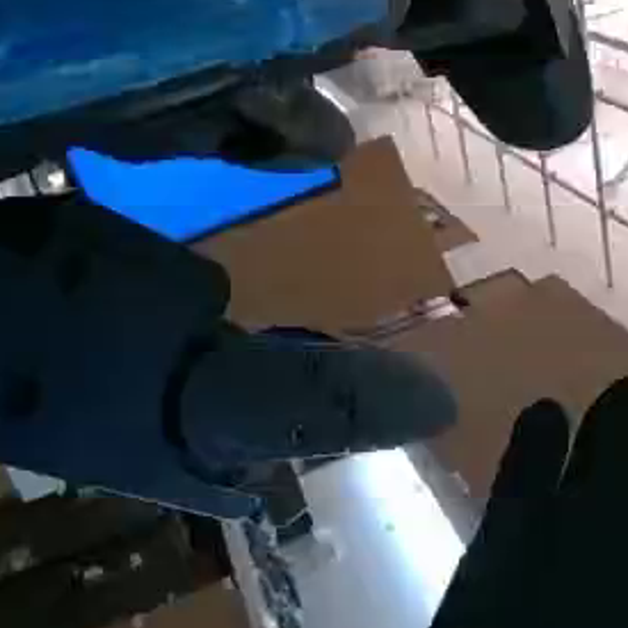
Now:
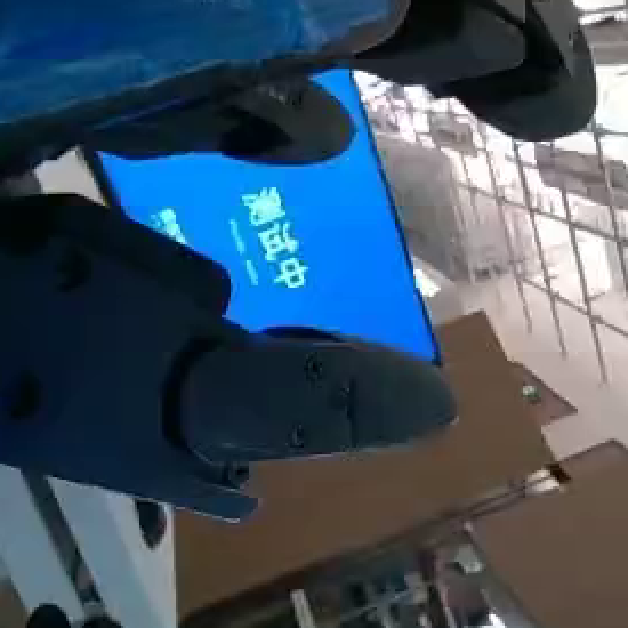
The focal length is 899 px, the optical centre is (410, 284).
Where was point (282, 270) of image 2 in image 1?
hidden
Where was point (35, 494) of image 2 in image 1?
out of view
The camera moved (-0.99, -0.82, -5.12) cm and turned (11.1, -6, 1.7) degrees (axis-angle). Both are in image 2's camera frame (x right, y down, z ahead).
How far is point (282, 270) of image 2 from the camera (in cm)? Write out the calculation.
Match in image 1: hidden, so can't triangulate
Depth by eye ≈ 114.7 cm
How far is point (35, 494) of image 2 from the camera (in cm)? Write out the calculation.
Match in image 1: out of view, so can't triangulate
Depth by eye ≈ 101.6 cm
